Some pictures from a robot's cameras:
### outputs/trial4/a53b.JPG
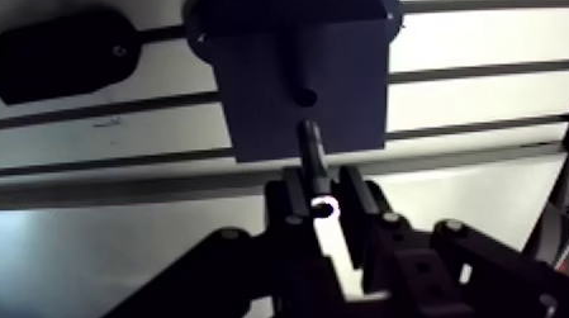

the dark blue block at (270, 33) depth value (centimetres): 18.8
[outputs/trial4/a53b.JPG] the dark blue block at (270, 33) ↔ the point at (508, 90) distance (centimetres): 19.6
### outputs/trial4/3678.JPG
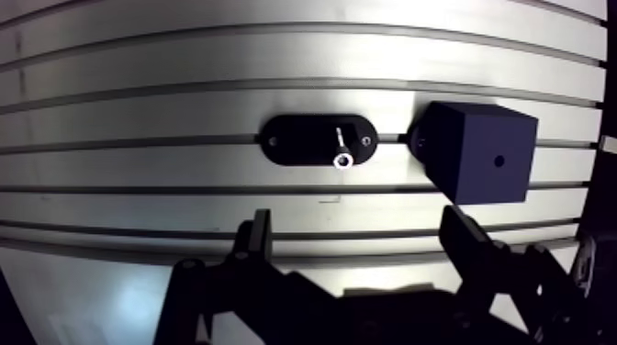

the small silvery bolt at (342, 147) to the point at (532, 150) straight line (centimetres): 16.5
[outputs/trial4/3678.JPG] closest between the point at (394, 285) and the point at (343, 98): point at (343, 98)
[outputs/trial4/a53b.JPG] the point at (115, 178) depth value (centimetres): 35.4
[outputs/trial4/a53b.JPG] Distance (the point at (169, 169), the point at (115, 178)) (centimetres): 4.4
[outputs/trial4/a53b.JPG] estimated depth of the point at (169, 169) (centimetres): 34.8
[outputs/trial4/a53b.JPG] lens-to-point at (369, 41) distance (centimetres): 19.2
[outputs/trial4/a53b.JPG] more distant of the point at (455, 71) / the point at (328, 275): point at (455, 71)
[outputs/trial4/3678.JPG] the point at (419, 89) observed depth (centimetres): 30.7
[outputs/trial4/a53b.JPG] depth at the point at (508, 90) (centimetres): 30.3
